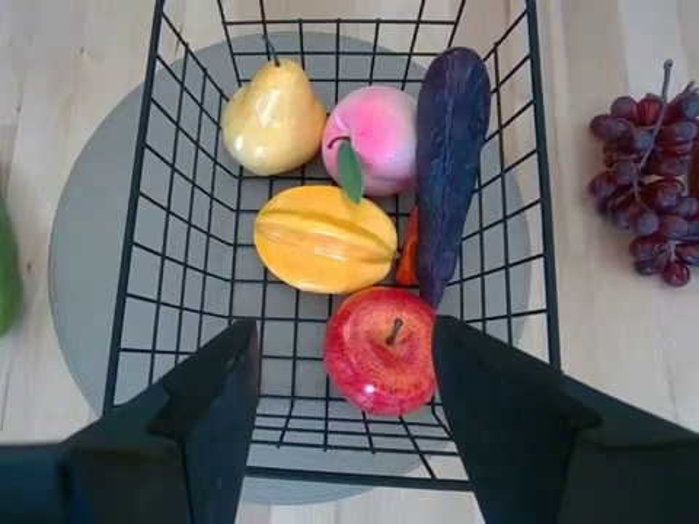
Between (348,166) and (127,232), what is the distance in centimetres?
15.1

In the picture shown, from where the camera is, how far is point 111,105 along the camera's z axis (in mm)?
387

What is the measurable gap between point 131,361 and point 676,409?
0.399m

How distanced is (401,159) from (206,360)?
264 millimetres

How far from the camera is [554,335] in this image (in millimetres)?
237

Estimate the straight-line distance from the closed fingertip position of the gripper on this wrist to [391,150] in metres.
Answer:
0.228

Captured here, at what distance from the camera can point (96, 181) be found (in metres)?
0.372

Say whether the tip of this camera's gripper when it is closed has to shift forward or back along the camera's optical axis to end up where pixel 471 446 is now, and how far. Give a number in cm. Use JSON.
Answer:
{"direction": "back", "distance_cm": 1.9}

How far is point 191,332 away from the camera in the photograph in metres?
0.350

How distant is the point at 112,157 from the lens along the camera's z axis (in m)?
0.376

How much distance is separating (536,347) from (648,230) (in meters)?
0.109

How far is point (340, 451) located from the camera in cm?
34.1

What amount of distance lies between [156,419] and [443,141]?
10.67 inches

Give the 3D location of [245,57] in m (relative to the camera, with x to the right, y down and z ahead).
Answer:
(-0.091, -0.178, 0.404)

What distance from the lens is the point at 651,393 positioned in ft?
1.185

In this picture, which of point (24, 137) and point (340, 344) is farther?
point (24, 137)

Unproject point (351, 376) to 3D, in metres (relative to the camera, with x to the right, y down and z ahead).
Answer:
(0.000, 0.068, 0.285)

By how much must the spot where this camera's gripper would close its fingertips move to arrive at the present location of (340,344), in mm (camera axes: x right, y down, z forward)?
(-6, 32, 180)

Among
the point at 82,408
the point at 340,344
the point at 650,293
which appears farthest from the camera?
the point at 650,293

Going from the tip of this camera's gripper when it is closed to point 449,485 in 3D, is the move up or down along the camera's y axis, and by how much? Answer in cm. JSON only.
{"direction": "down", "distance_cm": 8.5}

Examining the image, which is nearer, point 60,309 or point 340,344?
point 340,344

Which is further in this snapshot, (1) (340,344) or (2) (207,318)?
(2) (207,318)

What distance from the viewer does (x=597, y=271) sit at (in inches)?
14.89

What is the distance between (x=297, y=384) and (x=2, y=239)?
25.3 cm

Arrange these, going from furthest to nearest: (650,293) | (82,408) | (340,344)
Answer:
(650,293), (82,408), (340,344)

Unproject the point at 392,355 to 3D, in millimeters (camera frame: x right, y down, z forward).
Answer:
(25, 56, 286)

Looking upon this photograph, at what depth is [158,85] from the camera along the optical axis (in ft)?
1.290
